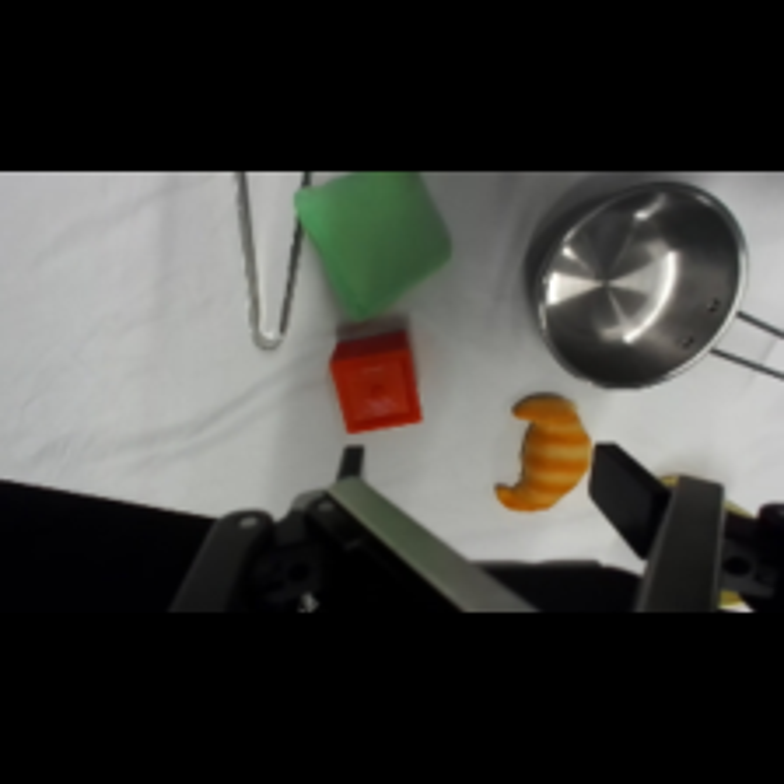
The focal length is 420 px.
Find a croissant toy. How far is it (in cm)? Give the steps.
Location: (547, 453)
Edges: (535, 507), (559, 398)
Apparent size = √((559 - 535)² + (507 - 398)²) = 112 px
Physical size ≈ 9.9 cm
Distance = focal length · physical size / apparent size = 420 · 9.9 / 112 = 37.1 cm
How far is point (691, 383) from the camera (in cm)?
35.0
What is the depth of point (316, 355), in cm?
33.7
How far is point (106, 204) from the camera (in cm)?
29.5
